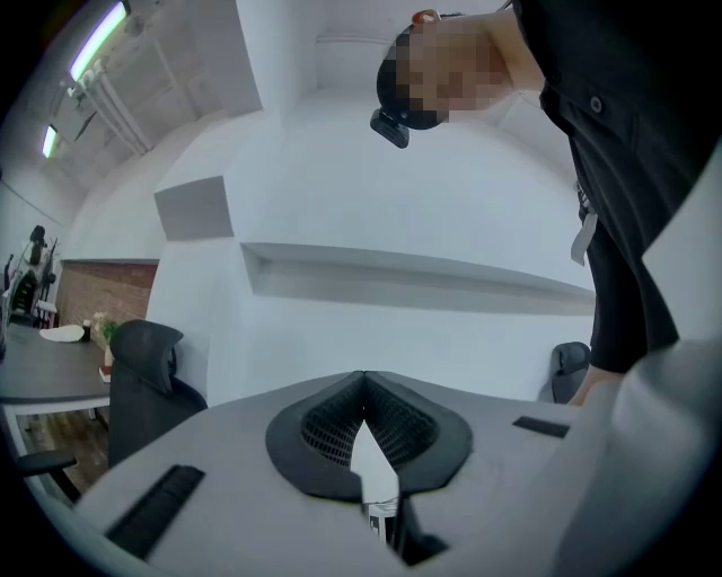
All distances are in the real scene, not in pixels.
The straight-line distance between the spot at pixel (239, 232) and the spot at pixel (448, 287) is 82.5 centimeters.
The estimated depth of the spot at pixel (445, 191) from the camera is 64.3 centimeters.
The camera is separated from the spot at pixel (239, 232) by 49.4 centimeters.
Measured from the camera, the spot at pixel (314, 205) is 56.5 centimeters away.
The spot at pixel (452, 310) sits 65.2 centimeters from the camera.
